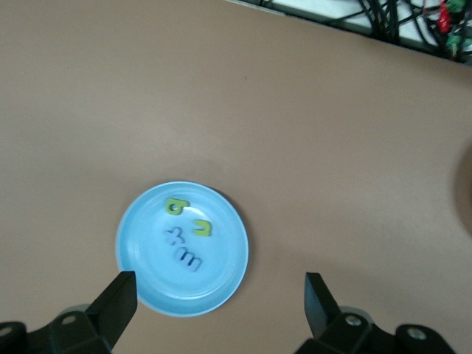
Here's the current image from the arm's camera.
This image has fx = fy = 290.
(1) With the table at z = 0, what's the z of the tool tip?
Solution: 27.0 cm
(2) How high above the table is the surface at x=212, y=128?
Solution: 0.0 cm
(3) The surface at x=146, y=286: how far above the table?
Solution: 1.5 cm
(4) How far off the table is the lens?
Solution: 43.2 cm
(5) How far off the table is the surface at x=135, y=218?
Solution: 1.6 cm
